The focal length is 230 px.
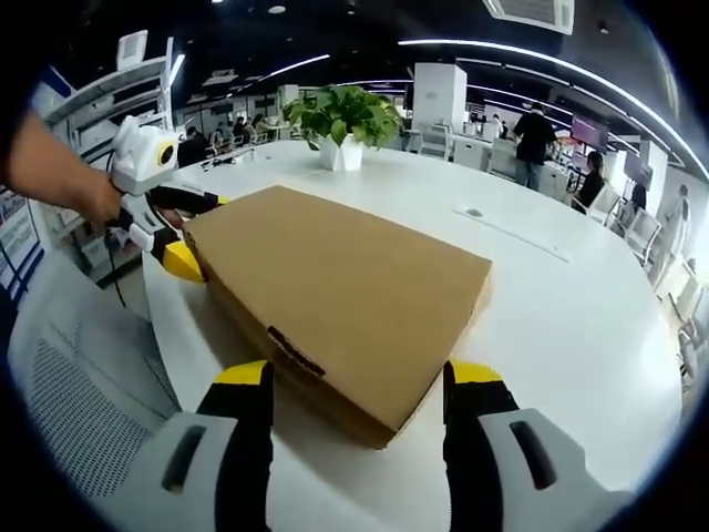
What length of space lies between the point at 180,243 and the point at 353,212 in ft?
0.558

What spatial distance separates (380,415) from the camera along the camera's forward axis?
0.262ft

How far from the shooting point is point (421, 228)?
40.9 cm

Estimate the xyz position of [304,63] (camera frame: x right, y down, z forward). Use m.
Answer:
(-1.325, -5.140, 4.313)

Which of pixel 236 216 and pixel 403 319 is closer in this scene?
pixel 403 319

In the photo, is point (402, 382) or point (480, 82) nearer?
point (402, 382)

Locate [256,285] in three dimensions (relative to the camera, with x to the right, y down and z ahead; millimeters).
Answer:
(-63, 15, 139)

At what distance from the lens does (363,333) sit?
112 millimetres

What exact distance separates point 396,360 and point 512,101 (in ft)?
23.202

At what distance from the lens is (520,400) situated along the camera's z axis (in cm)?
14.8

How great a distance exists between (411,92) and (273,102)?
423.6 centimetres

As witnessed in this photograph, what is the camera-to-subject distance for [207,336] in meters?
0.209

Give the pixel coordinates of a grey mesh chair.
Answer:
(78, 388)

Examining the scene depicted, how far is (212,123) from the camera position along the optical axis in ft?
16.423

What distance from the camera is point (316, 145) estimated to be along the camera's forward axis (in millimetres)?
778

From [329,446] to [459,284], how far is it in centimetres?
15.1

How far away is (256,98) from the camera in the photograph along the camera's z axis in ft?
17.774

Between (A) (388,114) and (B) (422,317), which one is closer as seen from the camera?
(B) (422,317)
